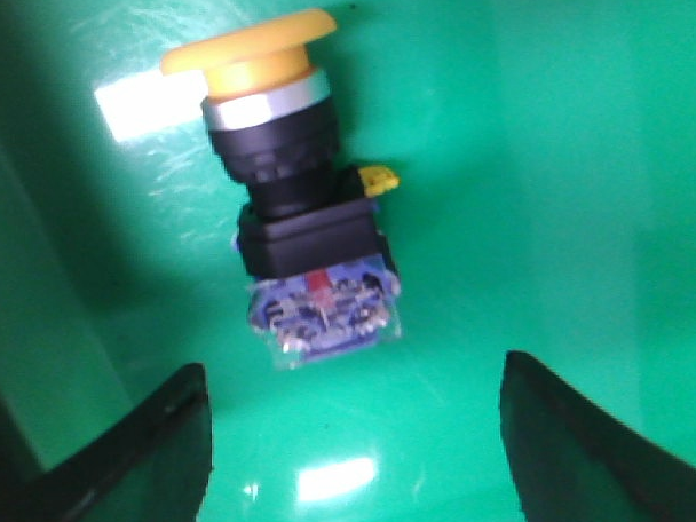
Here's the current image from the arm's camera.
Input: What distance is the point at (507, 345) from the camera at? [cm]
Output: Approximately 17.9cm
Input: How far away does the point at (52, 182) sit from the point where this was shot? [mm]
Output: Approximately 148mm
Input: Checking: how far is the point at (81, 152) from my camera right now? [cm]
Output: Approximately 14.7cm
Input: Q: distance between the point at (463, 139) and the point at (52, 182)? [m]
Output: Approximately 0.109m
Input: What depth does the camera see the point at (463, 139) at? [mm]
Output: Approximately 153mm
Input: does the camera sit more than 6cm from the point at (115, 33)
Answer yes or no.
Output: Yes
